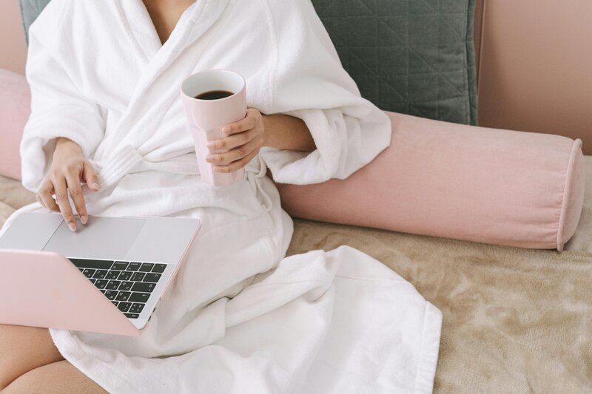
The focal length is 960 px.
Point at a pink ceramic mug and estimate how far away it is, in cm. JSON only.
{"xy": [213, 117], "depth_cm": 118.0}
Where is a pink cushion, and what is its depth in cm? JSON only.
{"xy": [457, 185], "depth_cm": 142.2}
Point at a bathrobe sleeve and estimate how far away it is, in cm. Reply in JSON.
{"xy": [53, 108], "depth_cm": 149.2}
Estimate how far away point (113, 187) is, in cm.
144.2
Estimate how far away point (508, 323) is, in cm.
132.2
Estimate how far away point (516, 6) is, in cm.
158.3
